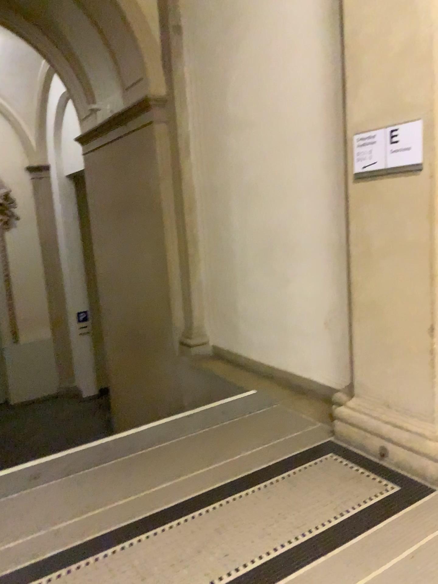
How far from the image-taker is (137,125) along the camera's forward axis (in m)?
4.80

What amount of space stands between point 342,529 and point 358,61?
2343 millimetres

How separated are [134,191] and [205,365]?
1.88m

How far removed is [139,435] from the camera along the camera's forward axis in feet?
10.6

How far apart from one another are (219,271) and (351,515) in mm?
2776

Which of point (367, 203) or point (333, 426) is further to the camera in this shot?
point (333, 426)

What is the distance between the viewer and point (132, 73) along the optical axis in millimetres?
4773

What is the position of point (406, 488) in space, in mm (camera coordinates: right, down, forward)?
(943, 1016, 2428)

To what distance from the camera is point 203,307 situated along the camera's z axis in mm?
4887

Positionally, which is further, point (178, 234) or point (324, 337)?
point (178, 234)

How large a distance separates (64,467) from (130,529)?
0.81 metres

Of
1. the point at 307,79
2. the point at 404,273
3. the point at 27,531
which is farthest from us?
the point at 307,79

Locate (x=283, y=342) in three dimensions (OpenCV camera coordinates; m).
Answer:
(0.53, 0.46, 3.96)

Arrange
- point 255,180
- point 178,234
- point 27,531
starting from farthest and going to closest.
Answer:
1. point 178,234
2. point 255,180
3. point 27,531

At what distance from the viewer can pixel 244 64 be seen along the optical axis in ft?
12.9

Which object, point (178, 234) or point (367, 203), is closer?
point (367, 203)

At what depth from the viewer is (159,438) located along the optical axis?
10.5 feet

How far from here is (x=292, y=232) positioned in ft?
12.2

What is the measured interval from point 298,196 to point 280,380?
1.54 m

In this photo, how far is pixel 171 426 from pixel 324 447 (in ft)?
3.43

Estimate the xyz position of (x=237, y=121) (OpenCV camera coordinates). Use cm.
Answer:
(16, -139, 409)

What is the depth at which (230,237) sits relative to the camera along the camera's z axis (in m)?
4.43

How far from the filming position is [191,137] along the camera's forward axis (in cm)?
471
